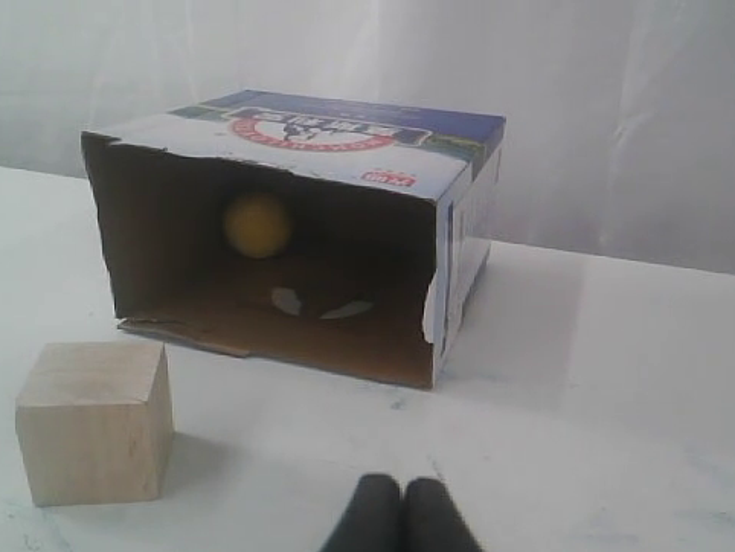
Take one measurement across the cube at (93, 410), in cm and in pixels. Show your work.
Physical span ≈ 8.1 cm
Edges: (92, 343), (96, 504)
Span in pixels = sqrt((96 - 92)^2 + (504 - 343)^2) = 161 px
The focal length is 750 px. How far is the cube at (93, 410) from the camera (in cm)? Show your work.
Depth = focal length * physical span / span in pixels = 750 * 8.1 / 161 = 37.7 cm
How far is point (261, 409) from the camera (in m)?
0.454
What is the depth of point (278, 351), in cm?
50.1
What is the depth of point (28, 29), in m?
0.789
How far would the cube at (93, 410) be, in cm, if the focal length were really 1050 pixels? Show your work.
Depth = focal length * physical span / span in pixels = 1050 * 8.1 / 161 = 52.8 cm
